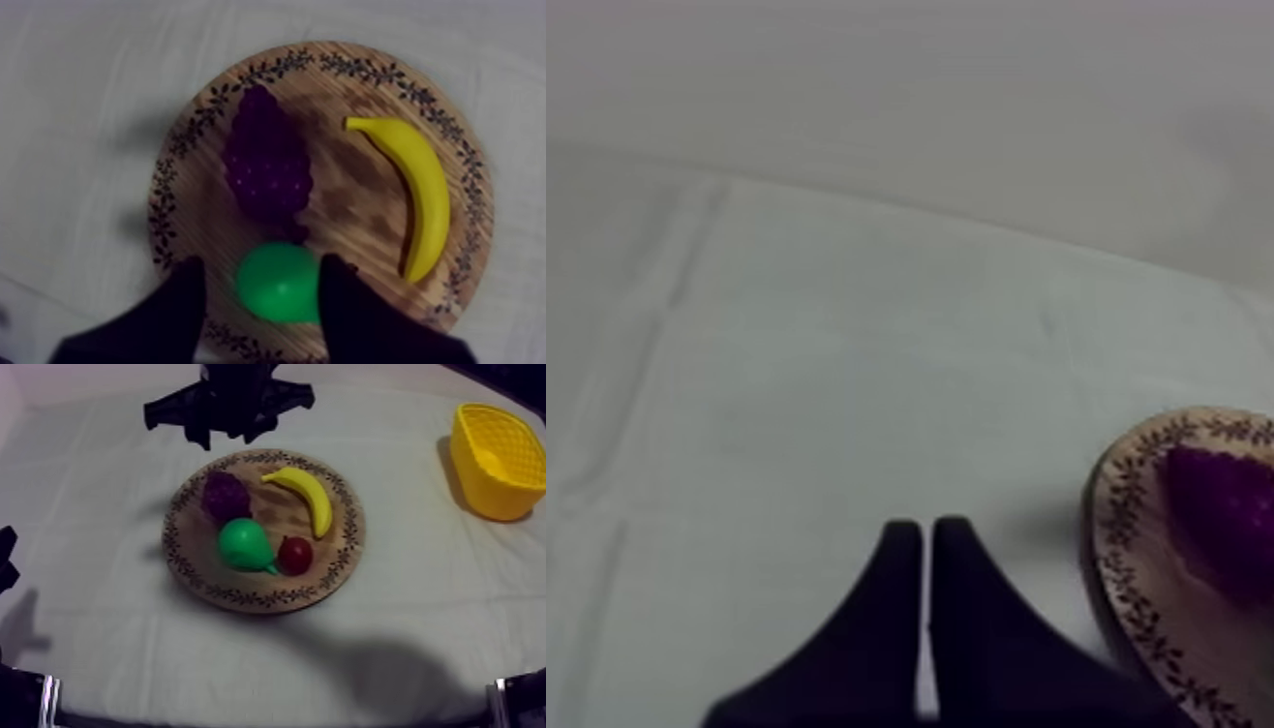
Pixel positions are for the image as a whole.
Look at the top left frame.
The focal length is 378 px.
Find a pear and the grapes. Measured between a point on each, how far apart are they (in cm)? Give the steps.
Pear: at (280, 281), depth ≈ 25.6 cm
Grapes: at (268, 164), depth ≈ 26.8 cm
Difference in the image plane ≈ 8.1 cm
Depth difference = 26.8 − 25.6 = 1.2 cm
Total distance = √(difference in the image plane² + depth difference²) = √(8.1² + 1.2²) = 8.2 cm
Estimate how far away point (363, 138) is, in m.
0.315
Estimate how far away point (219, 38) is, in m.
0.327
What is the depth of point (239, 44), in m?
0.326
